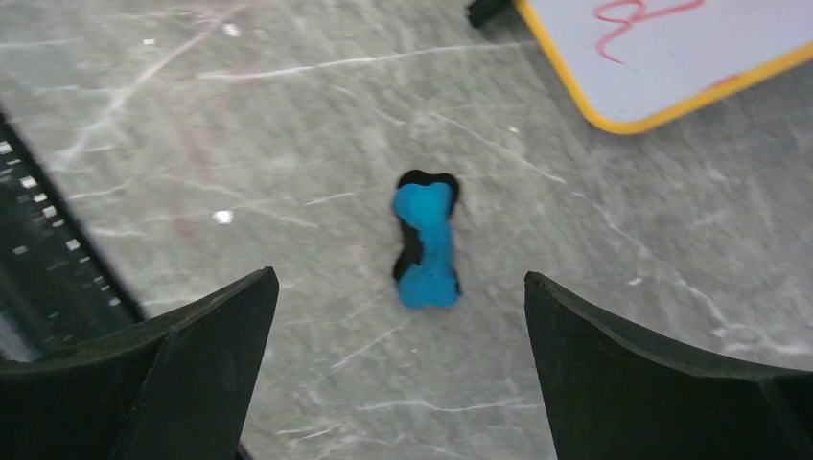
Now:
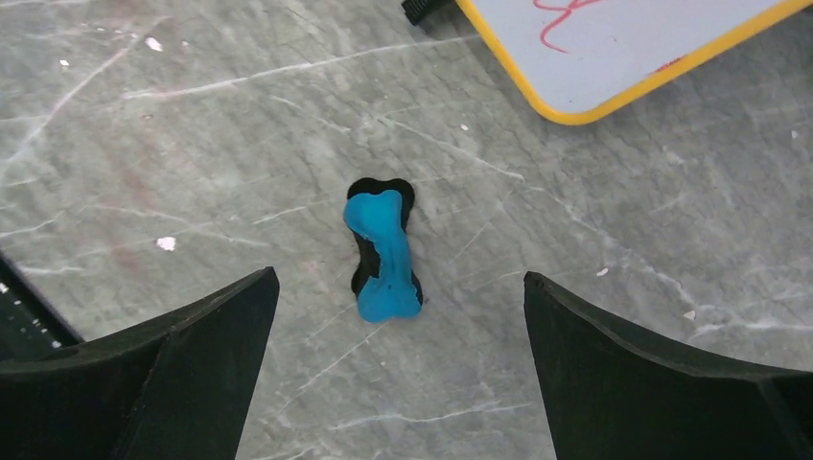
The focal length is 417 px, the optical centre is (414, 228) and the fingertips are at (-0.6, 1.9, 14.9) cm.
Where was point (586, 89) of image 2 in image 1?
[637, 100]
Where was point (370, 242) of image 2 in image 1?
[416, 231]
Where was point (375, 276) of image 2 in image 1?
[417, 264]
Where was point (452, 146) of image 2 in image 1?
[499, 146]
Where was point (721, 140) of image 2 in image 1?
[765, 161]
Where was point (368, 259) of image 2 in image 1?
[412, 247]
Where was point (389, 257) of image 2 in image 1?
[433, 246]
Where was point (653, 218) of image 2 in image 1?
[690, 232]
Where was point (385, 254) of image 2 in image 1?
[429, 243]
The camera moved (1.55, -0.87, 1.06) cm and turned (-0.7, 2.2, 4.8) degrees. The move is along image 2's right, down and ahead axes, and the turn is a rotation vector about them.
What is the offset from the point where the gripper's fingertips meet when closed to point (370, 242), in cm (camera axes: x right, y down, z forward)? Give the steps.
Match in image 1: (416, 231)
Lens distortion: small
With the camera's turn undone = (416, 231) rotated by (0.7, -2.2, -4.8) degrees = (400, 226)
Shift in x = 400 - 370 = 30 px
Pixels from centre = 400 - 414 = -14 px
Depth = (focal length × move right - pixels from centre × move ahead) / shift = (417 × 1.55 - (-14) × 1.06) / 30 = (646.35 - (-14.84)) / 30 = 661.19 / 30 = 22.0 cm
Right of the camera = (x - centre x) × depth / focal length = (370 - 414) × 22.0 / 417 = -2.3 cm
Down from the camera = (y - centre y) × depth / focal length = (242 - 228) × 22.0 / 417 = 0.7 cm
From the fingertips = (right, down, depth) - fingertips = (-2.3, 0.7, 22.0) - (-0.6, 1.9, 14.9) = (-1.7, -1.2, 7.1) cm
Between the fingers? no
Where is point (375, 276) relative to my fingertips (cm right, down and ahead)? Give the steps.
Match in image 1: (417, 264)
Lens distortion: small
With the camera's turn undone = (417, 264) rotated by (0.7, -2.2, -4.8) degrees = (404, 259)
Shift in x = 404 - 375 = 29 px
Pixels from centre = 404 - 414 = -10 px
Depth = (focal length × move right - pixels from centre × move ahead) / shift = (417 × 1.55 - (-10) × 1.06) / 29 = (646.35 - (-10.6)) / 29 = 656.95 / 29 = 22.7 cm
Right of the camera = (x - centre x) × depth / focal length = (375 - 414) × 22.7 / 417 = -2.1 cm
Down from the camera = (y - centre y) × depth / focal length = (276 - 228) × 22.7 / 417 = 2.6 cm
From the fingertips = (right, down, depth) - fingertips = (-2.1, 2.6, 22.7) - (-0.6, 1.9, 14.9) = (-1.5, 0.7, 7.8) cm
Between the fingers? no
